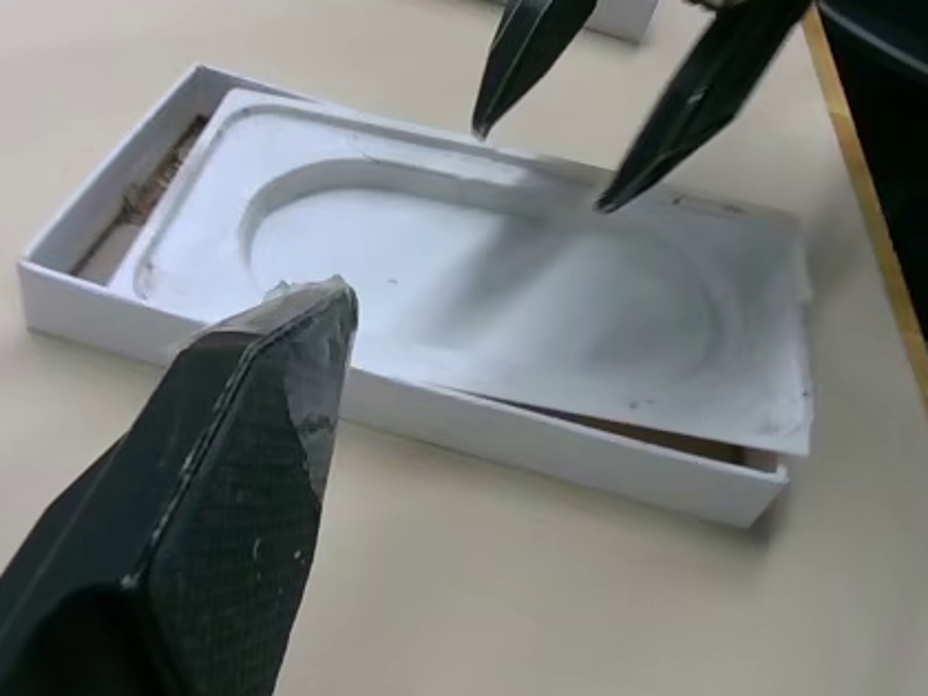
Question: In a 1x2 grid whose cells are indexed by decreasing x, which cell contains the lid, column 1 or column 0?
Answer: column 0

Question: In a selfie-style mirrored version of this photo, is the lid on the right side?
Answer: no

